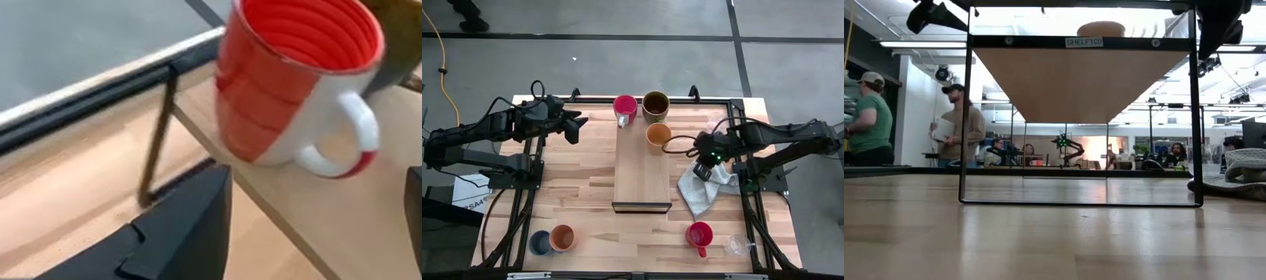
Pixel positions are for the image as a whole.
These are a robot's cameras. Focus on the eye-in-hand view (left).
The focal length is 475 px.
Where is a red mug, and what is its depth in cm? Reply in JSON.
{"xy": [288, 67], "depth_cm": 23.1}
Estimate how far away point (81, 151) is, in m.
0.438
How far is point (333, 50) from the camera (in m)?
0.291
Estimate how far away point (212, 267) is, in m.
0.087
